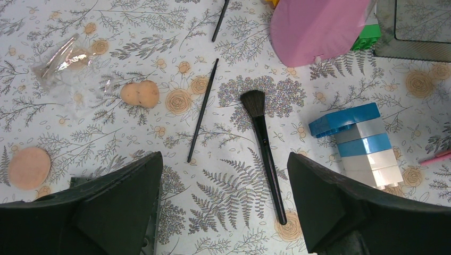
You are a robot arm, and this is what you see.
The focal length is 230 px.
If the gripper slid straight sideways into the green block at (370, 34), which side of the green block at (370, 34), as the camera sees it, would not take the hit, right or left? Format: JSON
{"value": "right"}
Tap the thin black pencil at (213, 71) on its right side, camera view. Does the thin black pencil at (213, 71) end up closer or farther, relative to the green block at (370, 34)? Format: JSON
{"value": "farther"}
